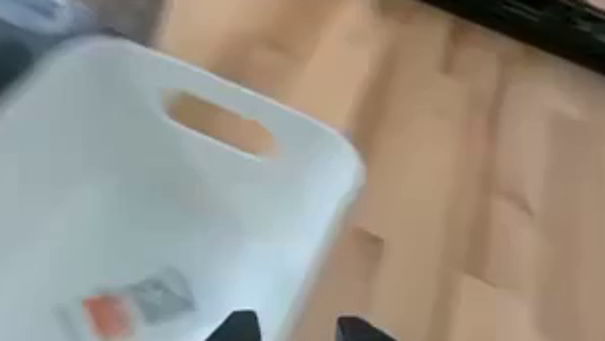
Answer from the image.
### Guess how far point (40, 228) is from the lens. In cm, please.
Somewhere near 29.6 cm.

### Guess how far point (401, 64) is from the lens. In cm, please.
Somewhere near 49.4 cm.

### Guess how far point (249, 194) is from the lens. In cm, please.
Somewhere near 31.5 cm.

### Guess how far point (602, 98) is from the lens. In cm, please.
Somewhere near 53.6 cm.

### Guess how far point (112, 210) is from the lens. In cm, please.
Somewhere near 31.7 cm.

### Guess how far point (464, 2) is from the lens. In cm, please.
Somewhere near 56.5 cm.

